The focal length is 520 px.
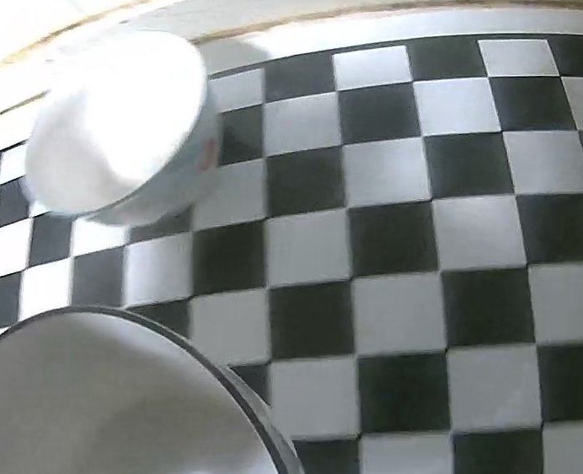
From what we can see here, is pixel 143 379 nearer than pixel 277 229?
Yes

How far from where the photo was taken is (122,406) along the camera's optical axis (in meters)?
0.15

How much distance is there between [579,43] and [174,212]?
26.1 cm

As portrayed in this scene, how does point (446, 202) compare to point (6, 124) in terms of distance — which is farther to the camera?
point (6, 124)

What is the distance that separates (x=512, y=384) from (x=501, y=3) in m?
0.23

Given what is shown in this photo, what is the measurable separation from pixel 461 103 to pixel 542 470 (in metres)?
0.19

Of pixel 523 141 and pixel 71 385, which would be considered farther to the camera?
pixel 523 141

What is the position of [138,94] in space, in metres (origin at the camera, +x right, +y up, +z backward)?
(-0.092, 0.091, -0.305)

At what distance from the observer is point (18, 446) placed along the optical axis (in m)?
0.14

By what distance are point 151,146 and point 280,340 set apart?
0.487 feet

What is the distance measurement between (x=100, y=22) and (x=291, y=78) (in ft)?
0.46

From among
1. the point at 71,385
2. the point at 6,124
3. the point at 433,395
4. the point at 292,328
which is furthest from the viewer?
the point at 6,124

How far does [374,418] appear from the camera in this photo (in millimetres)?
231

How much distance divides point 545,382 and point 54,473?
0.21 meters

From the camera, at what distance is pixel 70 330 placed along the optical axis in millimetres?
136

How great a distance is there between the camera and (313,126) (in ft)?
0.96

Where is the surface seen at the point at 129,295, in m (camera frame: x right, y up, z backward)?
(-0.094, -0.031, -0.293)

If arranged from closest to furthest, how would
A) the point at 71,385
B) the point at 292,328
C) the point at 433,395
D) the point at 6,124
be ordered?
the point at 71,385
the point at 433,395
the point at 292,328
the point at 6,124

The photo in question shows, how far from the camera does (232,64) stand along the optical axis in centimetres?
32.3

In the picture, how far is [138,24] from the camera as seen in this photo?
325 millimetres

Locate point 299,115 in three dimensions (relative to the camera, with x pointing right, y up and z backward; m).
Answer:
(0.004, 0.071, -0.296)

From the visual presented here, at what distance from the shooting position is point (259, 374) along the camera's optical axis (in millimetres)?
254

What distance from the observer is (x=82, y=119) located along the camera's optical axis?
0.969 feet
